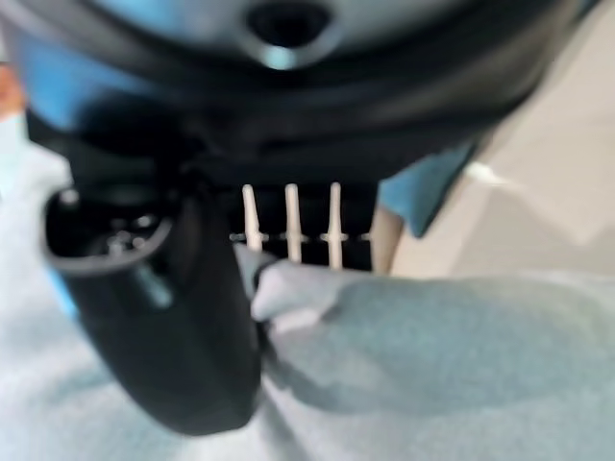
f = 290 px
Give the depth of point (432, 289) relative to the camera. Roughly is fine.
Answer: 120 mm.
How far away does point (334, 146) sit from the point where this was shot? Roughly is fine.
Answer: 63 mm.
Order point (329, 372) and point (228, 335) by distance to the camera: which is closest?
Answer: Point (228, 335).
